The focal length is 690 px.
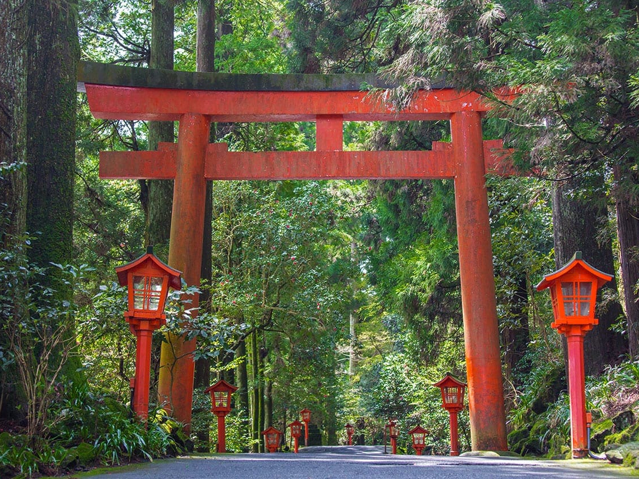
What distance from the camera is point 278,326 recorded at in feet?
45.3

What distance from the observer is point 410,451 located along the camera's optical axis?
2089 cm

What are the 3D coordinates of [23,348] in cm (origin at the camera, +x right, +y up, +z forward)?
(-245, -90, 564)

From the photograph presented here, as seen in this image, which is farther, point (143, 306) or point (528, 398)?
point (528, 398)

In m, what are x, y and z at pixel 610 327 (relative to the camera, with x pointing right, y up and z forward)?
(3.72, -1.13, 8.80)

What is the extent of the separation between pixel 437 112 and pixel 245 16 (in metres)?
8.00

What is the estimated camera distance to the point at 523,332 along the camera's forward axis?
12.8 m

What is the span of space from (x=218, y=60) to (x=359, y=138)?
20.3 feet

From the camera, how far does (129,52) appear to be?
15.2 m

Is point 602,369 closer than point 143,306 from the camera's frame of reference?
No

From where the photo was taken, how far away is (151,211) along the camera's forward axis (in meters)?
11.7

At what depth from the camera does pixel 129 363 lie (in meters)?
11.3

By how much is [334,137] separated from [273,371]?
8.25m

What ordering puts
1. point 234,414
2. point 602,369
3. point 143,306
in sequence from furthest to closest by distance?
point 234,414, point 602,369, point 143,306

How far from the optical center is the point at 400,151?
939 centimetres

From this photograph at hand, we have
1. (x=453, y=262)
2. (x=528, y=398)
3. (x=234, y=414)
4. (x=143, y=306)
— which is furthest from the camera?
(x=234, y=414)

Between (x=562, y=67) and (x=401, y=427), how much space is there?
16.5 meters

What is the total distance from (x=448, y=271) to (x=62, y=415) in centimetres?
861

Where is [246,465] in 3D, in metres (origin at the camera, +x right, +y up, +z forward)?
(-0.63, -1.93, 5.87)

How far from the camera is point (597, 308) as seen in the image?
339 inches

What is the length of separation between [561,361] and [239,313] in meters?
5.69

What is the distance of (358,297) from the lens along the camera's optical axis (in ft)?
79.2
